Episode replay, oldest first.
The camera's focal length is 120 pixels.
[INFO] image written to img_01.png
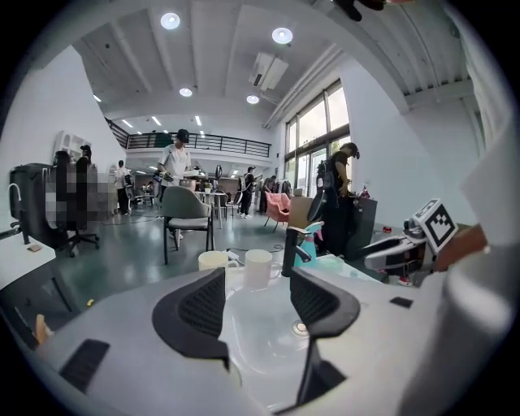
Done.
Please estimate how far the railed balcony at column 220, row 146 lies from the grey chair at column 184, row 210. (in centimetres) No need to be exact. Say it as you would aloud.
Five hundred sixty-five centimetres.
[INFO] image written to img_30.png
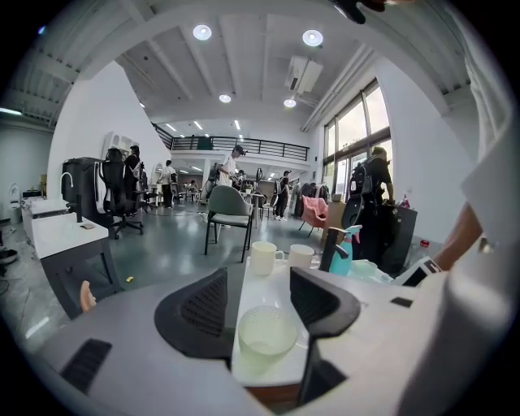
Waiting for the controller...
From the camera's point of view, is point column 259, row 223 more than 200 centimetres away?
Yes.
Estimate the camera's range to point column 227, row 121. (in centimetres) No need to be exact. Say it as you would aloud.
Five hundred eighty-one centimetres.
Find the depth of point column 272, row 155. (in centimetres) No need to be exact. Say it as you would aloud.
Five hundred ninety-one centimetres.
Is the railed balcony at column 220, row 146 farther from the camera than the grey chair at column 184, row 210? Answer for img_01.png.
Yes.
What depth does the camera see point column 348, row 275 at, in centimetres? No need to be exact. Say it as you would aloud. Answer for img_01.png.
Thirty-eight centimetres.
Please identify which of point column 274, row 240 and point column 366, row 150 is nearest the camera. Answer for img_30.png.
Point column 274, row 240.
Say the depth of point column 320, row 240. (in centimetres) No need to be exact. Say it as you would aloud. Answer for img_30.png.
Two hundred twenty-two centimetres.
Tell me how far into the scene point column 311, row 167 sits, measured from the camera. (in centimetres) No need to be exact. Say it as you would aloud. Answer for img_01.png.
Three hundred eighty-three centimetres.
